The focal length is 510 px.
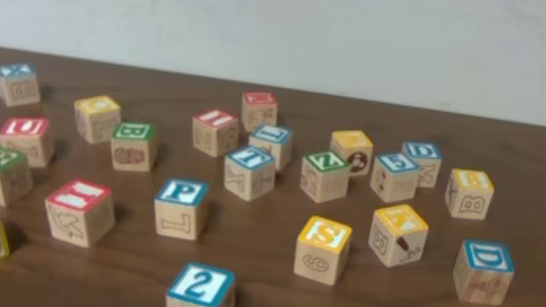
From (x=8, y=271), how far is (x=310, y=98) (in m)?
0.366

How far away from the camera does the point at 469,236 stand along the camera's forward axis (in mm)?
391

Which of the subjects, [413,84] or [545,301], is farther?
[413,84]

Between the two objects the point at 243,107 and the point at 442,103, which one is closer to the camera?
the point at 243,107

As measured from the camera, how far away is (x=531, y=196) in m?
0.448

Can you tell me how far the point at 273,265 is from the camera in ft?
1.167

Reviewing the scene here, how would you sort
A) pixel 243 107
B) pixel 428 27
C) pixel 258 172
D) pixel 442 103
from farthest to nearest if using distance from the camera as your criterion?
pixel 442 103, pixel 428 27, pixel 243 107, pixel 258 172

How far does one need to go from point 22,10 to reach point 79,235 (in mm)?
389

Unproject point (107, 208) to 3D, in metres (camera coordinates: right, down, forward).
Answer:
(-0.111, 0.038, 0.367)

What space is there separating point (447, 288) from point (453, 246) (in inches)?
1.96

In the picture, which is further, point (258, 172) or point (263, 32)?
point (263, 32)

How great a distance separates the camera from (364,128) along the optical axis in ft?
1.789

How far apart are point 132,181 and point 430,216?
0.246 meters

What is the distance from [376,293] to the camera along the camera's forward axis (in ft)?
1.094

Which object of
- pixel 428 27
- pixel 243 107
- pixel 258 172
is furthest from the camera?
pixel 428 27

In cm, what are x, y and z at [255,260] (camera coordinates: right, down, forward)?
(-1.1, 7.5, 35.8)

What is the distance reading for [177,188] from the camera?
0.373m

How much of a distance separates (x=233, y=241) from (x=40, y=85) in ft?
1.083

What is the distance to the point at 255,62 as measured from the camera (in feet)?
2.018

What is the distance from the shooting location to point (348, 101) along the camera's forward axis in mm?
607

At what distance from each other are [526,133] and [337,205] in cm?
29.4

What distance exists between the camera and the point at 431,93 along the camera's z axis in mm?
594

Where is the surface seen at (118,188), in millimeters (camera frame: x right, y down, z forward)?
(-121, 28, 428)
